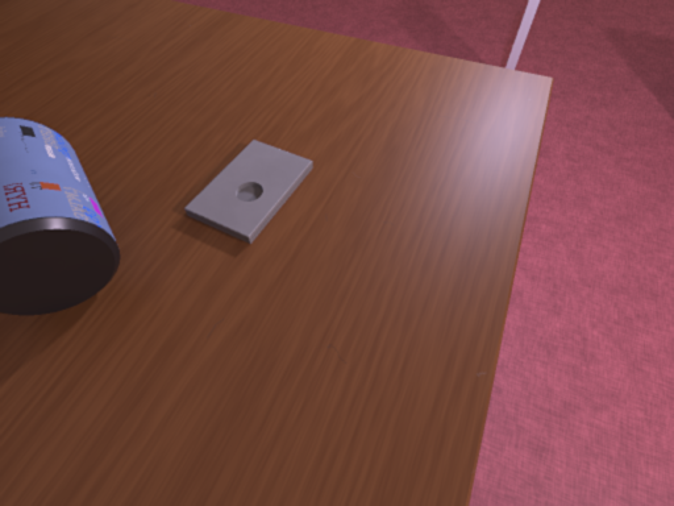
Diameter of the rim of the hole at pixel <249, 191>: 0.8in
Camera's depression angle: 54 degrees
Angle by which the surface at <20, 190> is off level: 18 degrees
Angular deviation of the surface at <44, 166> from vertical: 50 degrees
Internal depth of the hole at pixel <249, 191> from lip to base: 0.2in
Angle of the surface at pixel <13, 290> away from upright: 0 degrees
